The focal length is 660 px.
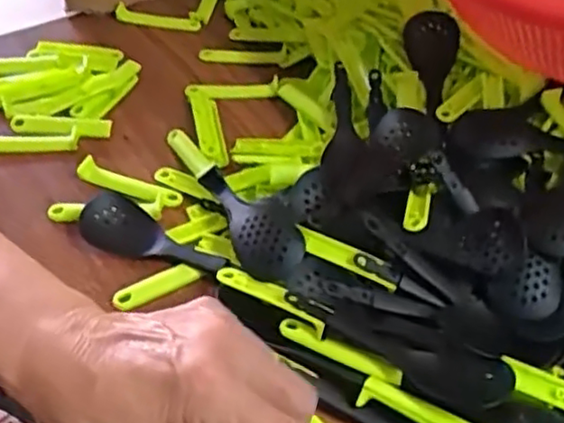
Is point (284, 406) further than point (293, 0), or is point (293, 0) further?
point (293, 0)

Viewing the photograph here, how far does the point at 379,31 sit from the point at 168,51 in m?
0.194

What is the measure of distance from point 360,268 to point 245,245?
72 millimetres

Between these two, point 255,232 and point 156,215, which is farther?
point 156,215

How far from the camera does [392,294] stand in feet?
1.279

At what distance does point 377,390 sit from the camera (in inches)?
13.66

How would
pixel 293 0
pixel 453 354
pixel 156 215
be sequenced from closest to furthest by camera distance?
pixel 453 354 → pixel 156 215 → pixel 293 0

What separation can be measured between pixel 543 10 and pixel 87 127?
1.089ft

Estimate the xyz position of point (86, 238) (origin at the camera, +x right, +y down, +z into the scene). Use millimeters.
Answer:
(-127, 18, 431)

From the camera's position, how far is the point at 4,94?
52.6 cm

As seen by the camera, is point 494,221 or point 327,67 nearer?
point 494,221

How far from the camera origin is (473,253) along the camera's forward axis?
39.5 centimetres

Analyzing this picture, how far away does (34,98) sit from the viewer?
52.9cm

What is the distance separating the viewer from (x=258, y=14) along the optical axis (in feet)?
2.023

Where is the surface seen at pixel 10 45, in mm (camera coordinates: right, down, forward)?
(-238, -145, 585)

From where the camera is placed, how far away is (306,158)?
474 millimetres

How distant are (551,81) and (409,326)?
0.221 m

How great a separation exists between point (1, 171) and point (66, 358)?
0.238m

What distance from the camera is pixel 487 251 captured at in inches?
15.47

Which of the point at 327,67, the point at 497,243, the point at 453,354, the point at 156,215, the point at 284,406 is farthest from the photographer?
the point at 327,67

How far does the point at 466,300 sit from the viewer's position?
0.388 metres

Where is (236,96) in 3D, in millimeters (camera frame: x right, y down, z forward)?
(-38, -97, 557)

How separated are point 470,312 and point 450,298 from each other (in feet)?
0.046
